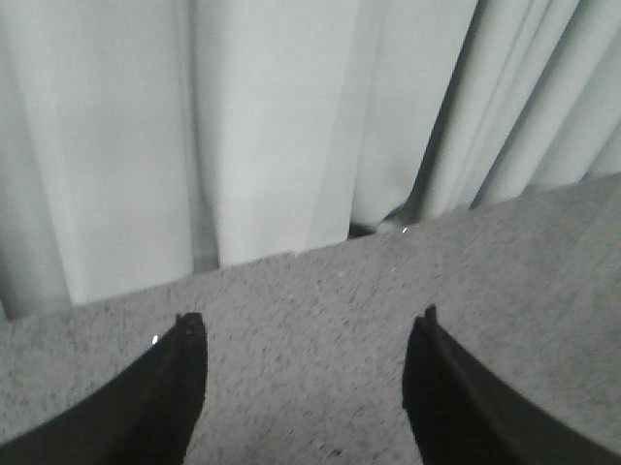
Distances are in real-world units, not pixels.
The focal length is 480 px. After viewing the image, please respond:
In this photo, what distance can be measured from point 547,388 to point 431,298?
0.108 metres

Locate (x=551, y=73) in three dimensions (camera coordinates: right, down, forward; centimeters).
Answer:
(24.8, -14.5, 49.8)

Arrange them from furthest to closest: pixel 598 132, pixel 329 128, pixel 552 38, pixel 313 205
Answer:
pixel 598 132, pixel 552 38, pixel 313 205, pixel 329 128

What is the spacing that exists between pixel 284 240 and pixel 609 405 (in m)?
0.280

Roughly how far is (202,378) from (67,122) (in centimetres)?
21.0

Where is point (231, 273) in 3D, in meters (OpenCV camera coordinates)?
(-0.066, 0.050, 0.398)

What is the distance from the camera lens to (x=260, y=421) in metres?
0.307

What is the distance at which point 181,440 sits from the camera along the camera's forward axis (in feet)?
0.300

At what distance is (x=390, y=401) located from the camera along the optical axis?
0.334 m

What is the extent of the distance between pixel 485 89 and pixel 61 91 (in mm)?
356

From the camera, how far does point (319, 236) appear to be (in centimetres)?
42.3

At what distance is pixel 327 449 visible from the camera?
0.988 feet

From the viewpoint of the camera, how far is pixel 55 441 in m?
0.063

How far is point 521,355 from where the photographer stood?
1.273ft

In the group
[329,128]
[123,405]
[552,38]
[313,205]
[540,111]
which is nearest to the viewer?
[123,405]

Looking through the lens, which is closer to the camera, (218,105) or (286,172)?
(218,105)

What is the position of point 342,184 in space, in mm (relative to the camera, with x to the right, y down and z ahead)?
(26, -24, 399)

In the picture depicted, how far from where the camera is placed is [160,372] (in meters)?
0.082

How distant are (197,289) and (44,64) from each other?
199mm

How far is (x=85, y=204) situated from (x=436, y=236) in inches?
12.98

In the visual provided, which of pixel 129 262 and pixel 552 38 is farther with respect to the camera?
pixel 552 38

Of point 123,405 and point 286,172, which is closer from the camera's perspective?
point 123,405

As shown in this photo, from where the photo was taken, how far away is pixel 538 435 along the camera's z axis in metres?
0.069
